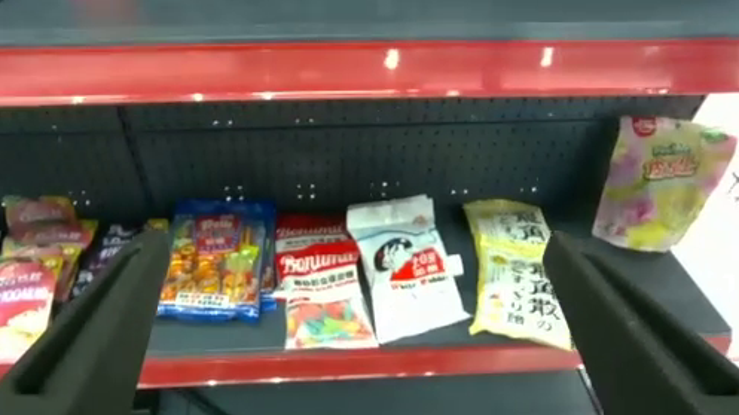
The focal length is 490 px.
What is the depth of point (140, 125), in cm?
72.6
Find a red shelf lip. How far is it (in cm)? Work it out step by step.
Location: (388, 69)
Edge pixels: (373, 42), (373, 97)
Span in the image = 97 − 42 = 55 px
Actual span ≈ 3.9 cm
Depth = focal length × actual span ÷ span in the image = 490 × 3.9 ÷ 55 = 34.7 cm
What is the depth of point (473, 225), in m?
0.814
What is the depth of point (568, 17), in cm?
38.0
